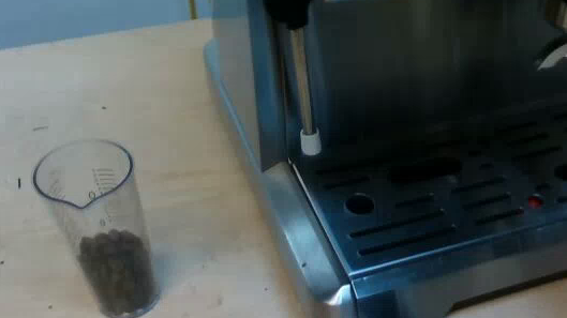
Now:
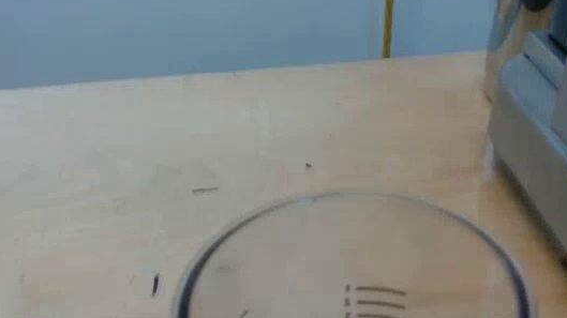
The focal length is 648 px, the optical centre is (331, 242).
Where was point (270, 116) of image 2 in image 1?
[82, 70]
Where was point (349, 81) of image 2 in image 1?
[135, 41]
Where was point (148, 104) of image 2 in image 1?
out of view
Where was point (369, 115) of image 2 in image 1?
[147, 66]
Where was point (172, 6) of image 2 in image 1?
out of view
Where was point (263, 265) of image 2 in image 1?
[55, 166]
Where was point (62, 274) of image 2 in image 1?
out of view
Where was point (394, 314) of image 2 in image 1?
[106, 179]
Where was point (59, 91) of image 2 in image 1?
out of view
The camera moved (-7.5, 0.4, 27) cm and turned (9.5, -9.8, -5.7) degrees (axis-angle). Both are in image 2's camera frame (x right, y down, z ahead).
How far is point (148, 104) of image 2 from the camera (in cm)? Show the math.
Match in image 1: out of view, so can't triangulate
Depth: about 40.4 cm
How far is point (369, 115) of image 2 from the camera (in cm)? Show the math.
Match in image 1: (147, 66)
Lens distortion: small
Corrected for the turn = (147, 66) rotated by (-9.5, 9.8, 5.7) degrees = (278, 170)
Parallax in x = 278 - 369 = -91 px
Pixels from centre = 278 - 331 = -53 px
Depth = (focal length * move right - pixels from centre * move ahead) / parallax = (648 * (-7.5) - (-53) * 27) / (-91) = (-4860 - (-1431)) / (-91) = -3429 / (-91) = 37.7 cm
